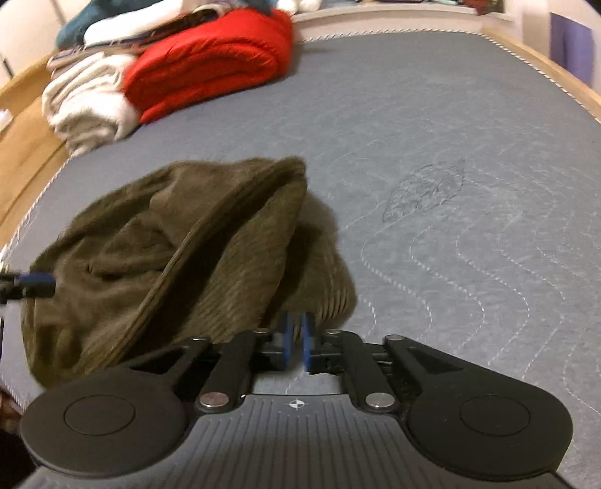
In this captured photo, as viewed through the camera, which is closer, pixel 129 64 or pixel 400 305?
pixel 400 305

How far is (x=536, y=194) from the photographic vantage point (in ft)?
0.83

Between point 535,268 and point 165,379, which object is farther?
point 535,268

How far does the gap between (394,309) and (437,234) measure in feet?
0.31

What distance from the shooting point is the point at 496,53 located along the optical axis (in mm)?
588

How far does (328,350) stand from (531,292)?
0.757 ft

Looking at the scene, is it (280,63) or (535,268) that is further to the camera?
(280,63)

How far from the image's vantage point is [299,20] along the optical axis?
0.93m

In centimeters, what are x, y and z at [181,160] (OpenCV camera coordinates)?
(-25.2, -20.1, 54.7)

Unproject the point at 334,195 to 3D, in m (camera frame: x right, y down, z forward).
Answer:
(0.043, -0.072, 0.340)

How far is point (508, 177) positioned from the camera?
0.28 meters

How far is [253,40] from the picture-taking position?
2.012 ft

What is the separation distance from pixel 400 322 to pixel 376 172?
0.21 m

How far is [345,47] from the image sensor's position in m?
0.83

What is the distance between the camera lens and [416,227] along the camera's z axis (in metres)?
0.28

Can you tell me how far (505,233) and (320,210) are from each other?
214mm

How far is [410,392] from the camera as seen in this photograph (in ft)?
0.21

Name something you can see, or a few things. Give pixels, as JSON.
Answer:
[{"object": "pants", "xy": [180, 255]}]
